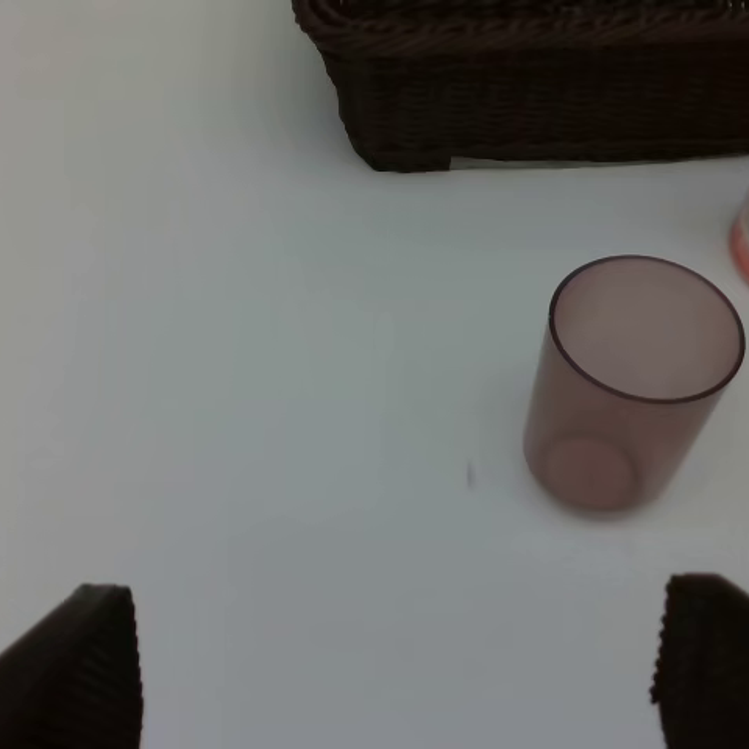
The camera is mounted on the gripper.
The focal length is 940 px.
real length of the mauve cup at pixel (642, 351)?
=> ~102 mm.
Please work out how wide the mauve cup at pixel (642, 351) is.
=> ~63 mm.
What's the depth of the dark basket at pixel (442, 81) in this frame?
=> ~469 mm.
